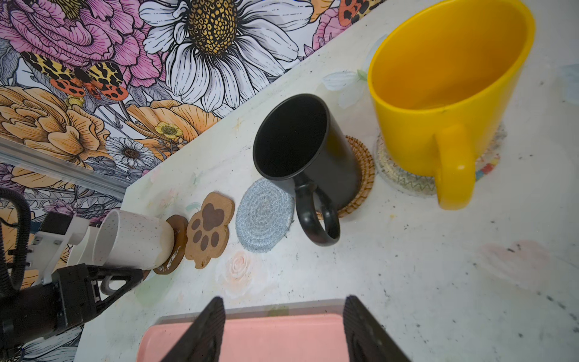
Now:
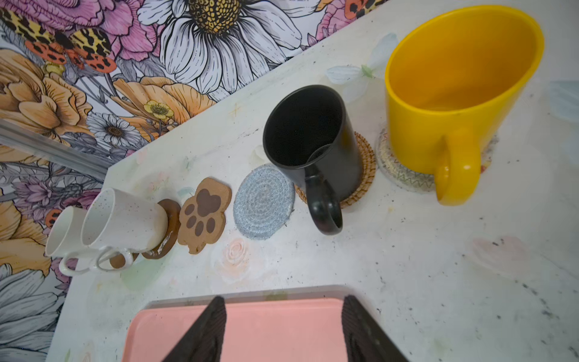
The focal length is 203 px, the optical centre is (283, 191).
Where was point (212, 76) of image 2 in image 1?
[215, 95]
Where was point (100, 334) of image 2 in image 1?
[116, 350]
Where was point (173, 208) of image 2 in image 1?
[181, 224]
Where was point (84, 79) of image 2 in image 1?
[101, 108]
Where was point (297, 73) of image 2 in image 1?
[295, 84]
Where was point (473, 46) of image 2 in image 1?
[462, 38]
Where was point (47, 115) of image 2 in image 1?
[72, 143]
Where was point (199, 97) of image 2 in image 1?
[205, 115]
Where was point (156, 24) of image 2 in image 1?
[161, 52]
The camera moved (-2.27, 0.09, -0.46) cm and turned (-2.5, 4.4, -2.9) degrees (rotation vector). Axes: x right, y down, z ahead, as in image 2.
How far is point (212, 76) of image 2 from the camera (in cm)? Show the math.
Match in image 1: (215, 95)
Lens distortion: small, but non-square pixels can throw off triangulation
Estimated depth ≈ 44.0 cm
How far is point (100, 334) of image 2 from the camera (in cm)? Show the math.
Match in image 1: (116, 350)
Lens distortion: small, but non-square pixels can throw off triangulation
Estimated depth ≈ 38.9 cm
